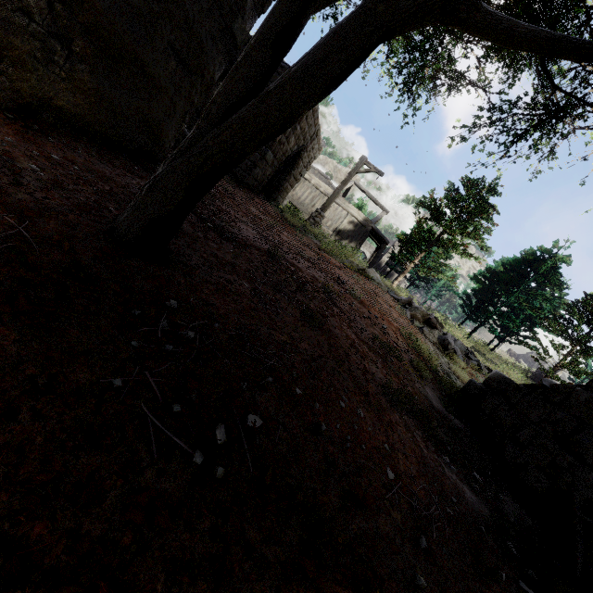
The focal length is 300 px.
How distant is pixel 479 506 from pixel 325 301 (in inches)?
142

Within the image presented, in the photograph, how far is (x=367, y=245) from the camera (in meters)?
58.7

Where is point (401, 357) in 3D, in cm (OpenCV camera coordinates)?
(223, 128, 628)

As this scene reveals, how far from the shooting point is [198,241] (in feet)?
15.4

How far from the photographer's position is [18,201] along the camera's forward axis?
2.63m

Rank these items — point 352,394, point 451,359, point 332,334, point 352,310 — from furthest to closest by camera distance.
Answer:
point 451,359, point 352,310, point 332,334, point 352,394

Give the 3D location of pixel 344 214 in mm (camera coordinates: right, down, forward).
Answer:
(4469, -7679, 27766)

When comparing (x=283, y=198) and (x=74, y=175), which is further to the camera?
(x=283, y=198)

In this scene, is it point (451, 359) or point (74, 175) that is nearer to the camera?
point (74, 175)

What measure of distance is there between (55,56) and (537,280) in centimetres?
3163

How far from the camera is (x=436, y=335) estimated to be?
11625 millimetres

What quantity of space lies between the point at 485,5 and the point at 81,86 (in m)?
5.71

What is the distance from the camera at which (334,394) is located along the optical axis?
3.23 meters

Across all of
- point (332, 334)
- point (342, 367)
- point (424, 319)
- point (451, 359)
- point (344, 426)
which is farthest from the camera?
point (424, 319)

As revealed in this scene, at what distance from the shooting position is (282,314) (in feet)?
13.2

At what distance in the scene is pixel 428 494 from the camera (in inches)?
120

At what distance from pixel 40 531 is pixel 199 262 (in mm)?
3118

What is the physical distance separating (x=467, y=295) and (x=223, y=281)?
37.9m

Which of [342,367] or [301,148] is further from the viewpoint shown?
[301,148]

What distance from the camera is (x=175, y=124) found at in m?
7.01

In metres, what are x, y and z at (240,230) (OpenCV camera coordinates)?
(-1.24, -1.47, 6.58)

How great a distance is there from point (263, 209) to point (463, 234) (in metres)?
16.3

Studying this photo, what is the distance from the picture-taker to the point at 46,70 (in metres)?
4.36
